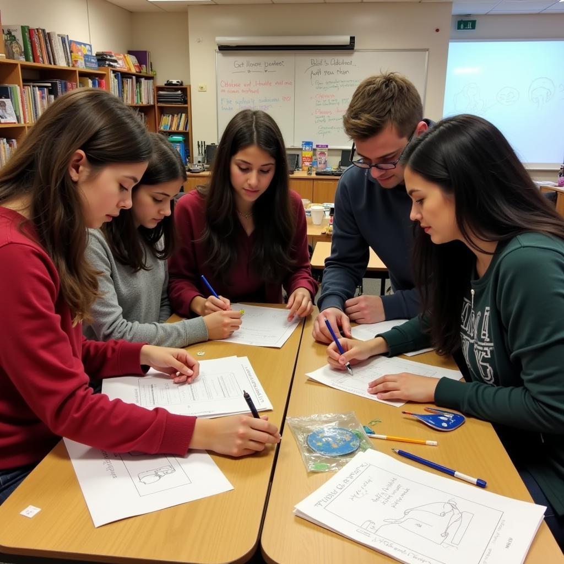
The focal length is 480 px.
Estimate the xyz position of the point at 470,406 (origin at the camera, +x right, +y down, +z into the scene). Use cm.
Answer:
(41, 27, 104)

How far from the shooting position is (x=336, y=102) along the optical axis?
18.7ft

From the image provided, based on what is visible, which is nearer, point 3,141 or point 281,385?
point 281,385

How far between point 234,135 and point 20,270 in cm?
102

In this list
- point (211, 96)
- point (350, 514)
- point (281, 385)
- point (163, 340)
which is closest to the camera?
point (350, 514)

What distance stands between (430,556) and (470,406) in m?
0.42

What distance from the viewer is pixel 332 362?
4.16ft

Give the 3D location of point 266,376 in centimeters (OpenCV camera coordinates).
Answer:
(-4, 24, 123)

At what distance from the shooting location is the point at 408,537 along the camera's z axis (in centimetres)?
72

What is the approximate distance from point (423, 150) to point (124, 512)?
0.95 meters

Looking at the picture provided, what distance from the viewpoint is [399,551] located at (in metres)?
0.70

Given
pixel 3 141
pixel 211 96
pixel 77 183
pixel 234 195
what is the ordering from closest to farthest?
pixel 77 183
pixel 234 195
pixel 3 141
pixel 211 96

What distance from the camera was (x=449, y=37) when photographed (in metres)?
5.52

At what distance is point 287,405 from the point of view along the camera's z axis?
43.3 inches

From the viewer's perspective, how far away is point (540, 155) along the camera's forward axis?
6.16 m

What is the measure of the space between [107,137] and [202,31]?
17.9 ft

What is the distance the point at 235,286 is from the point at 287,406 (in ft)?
2.71

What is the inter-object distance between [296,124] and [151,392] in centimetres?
522

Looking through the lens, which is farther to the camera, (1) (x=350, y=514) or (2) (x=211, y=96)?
(2) (x=211, y=96)

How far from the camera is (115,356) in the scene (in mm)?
1209

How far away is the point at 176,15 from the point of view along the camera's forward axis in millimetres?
5984

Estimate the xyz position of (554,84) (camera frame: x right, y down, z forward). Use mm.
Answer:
(3342, -2418, 5918)

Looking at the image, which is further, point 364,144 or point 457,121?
point 364,144
